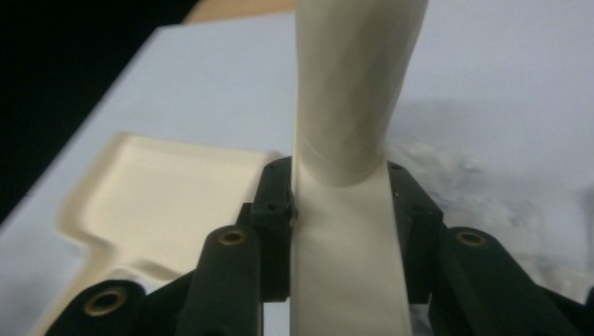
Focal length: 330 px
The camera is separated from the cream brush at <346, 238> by 0.08 m.
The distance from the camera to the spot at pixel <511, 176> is 0.16 m.
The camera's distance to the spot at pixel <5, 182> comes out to 0.36 m.
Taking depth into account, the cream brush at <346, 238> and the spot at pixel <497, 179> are 0.12 m apart.
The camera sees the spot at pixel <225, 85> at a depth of 0.30 m.
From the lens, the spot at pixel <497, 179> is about 0.16 m away.
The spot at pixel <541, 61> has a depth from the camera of 0.19 m.
